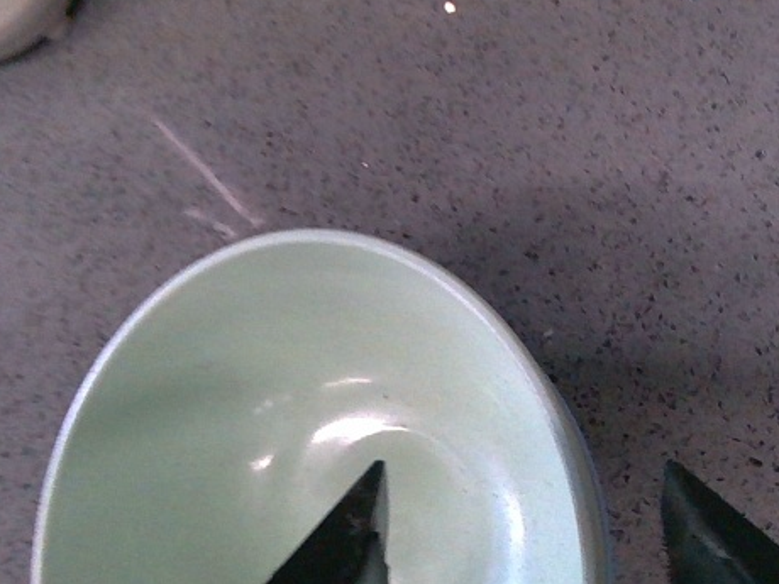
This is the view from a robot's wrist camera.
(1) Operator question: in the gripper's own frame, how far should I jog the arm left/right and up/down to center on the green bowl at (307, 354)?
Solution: 4.9 centimetres to the left, then 3.0 centimetres down.
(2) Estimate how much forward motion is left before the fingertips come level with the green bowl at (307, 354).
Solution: Roughly 8.1 centimetres.
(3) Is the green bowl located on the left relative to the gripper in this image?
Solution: Yes.
